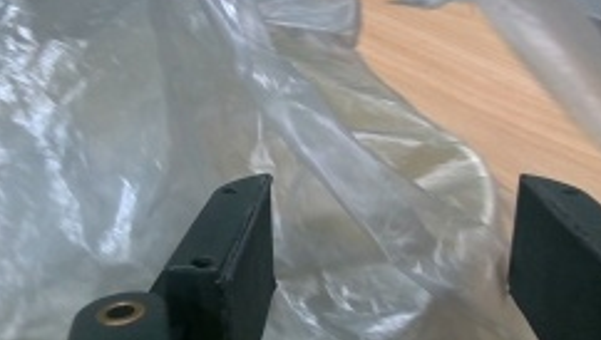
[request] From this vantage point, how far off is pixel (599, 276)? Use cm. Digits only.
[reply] 7.1
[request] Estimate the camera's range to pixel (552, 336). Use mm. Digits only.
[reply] 84
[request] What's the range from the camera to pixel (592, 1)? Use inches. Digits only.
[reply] 55.2
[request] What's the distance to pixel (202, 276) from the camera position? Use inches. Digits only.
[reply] 2.8
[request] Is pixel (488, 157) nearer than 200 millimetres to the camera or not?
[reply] No.
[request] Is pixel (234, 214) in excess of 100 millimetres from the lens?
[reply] No.
